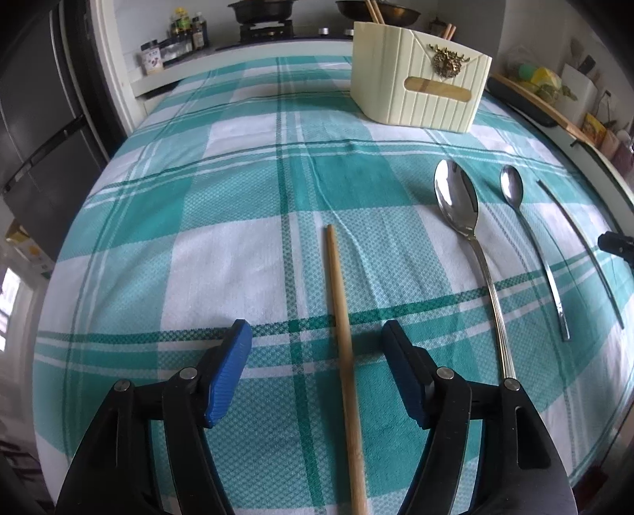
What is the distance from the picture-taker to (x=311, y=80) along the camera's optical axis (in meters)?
0.36

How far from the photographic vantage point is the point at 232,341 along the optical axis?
9.4cm

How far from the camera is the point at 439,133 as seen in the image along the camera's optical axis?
0.25 metres

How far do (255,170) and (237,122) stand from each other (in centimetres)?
12.0

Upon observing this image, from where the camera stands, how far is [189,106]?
0.32m

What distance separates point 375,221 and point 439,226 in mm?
50

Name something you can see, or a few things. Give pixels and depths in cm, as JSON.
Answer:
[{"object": "large spoon", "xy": [456, 198], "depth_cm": 16.3}, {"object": "small spoon", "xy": [511, 186], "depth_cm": 17.9}, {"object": "checked cloth", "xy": [178, 258], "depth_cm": 14.8}]

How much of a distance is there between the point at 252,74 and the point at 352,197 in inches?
18.16

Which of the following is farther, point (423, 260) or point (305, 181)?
point (305, 181)

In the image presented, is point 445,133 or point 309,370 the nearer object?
point 309,370

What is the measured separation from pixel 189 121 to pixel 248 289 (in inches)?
11.74

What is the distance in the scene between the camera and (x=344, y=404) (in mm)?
100

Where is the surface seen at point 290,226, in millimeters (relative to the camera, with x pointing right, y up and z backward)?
(-16, 24, -160)

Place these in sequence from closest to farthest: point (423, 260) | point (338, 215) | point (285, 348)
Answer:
point (285, 348) < point (423, 260) < point (338, 215)

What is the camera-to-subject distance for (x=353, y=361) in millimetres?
112

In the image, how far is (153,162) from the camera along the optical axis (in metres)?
0.22

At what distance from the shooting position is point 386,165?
20.1cm

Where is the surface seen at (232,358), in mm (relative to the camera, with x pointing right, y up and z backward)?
(-33, -39, -89)
